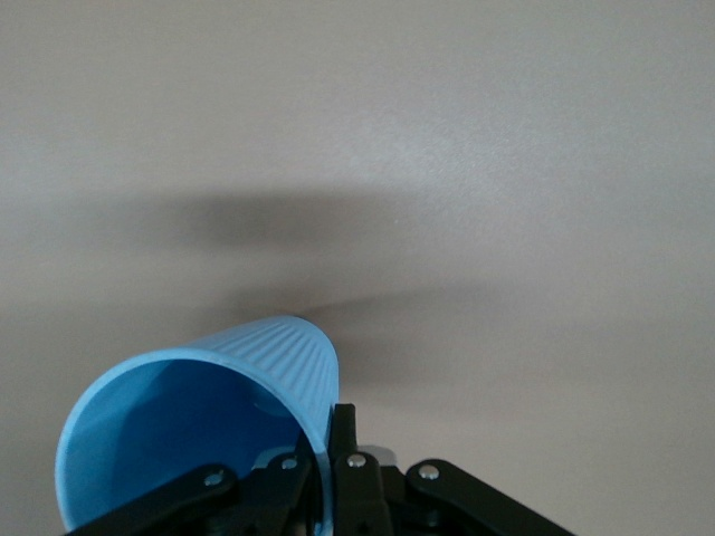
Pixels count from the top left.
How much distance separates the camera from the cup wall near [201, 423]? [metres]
0.195 metres

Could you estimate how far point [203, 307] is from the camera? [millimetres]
242 millimetres

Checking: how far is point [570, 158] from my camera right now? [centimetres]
22.6 centimetres

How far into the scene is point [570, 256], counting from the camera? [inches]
9.3 inches

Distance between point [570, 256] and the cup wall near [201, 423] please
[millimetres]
207 millimetres

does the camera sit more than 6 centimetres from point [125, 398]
yes

